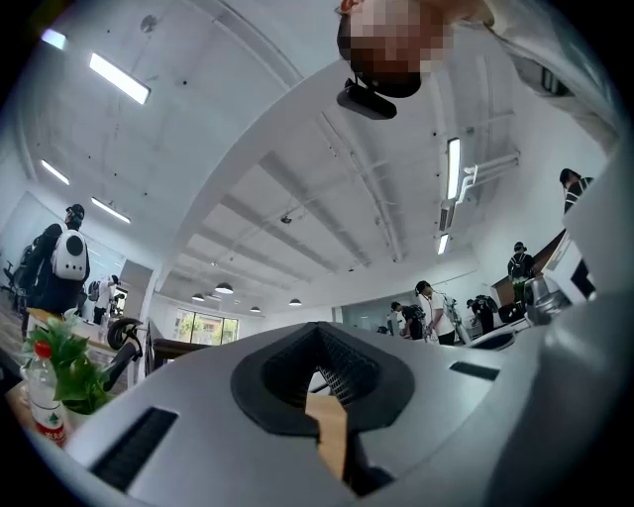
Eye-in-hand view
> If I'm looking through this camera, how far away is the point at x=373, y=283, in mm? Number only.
5416
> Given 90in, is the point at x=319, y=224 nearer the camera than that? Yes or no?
No
